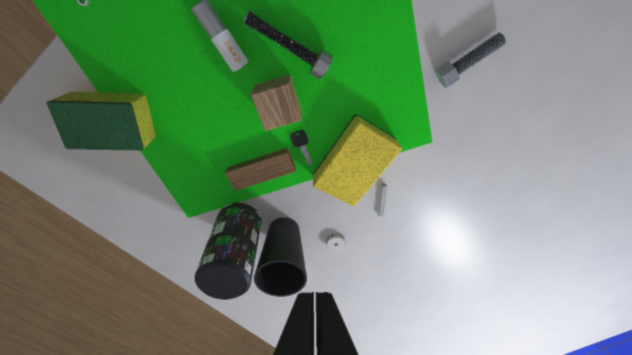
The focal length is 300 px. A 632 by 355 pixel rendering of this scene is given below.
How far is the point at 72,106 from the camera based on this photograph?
324mm

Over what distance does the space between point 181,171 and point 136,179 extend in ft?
0.213

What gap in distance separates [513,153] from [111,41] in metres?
0.521

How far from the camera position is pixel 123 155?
400 millimetres

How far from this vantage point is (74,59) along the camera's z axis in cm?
33.8

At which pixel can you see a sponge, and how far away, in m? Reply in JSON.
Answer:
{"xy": [355, 161], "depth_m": 0.384}

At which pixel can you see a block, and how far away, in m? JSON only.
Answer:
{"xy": [261, 169], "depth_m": 0.400}

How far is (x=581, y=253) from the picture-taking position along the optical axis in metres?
0.535

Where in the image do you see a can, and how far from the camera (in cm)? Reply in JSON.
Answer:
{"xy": [230, 252], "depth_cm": 35.7}

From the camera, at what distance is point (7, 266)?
1.320 meters

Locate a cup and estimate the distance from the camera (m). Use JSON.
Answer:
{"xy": [281, 250], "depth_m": 0.391}

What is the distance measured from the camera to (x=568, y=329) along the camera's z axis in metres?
0.655

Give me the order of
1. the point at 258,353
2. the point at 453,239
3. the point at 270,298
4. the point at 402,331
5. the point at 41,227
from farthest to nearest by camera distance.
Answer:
1. the point at 258,353
2. the point at 41,227
3. the point at 402,331
4. the point at 270,298
5. the point at 453,239

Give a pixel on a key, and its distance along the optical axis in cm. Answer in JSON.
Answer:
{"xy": [301, 143], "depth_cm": 39.9}

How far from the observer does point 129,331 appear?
1.590 metres

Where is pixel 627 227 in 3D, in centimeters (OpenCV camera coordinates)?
(52.1, 8.3, 50.7)

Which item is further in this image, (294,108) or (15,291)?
(15,291)

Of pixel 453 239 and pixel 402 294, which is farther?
pixel 402 294

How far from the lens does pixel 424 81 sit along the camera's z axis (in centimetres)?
36.7

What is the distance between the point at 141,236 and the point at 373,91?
0.407 m

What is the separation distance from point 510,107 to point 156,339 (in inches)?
75.88

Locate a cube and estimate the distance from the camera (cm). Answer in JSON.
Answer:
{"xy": [276, 103], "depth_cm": 32.9}

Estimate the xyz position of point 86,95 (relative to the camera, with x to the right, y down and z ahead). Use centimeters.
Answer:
(-26.1, -9.4, 34.4)
